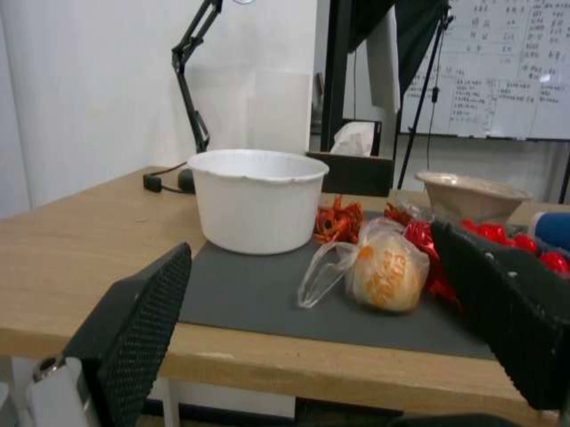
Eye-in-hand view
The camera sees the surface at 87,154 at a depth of 90 cm.
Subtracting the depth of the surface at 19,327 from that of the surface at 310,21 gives 52 cm.
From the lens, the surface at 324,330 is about 28 cm away.
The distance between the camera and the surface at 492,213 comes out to 53 cm.
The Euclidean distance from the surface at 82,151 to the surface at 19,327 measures 79 cm.
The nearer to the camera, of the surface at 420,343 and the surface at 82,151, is the surface at 420,343.
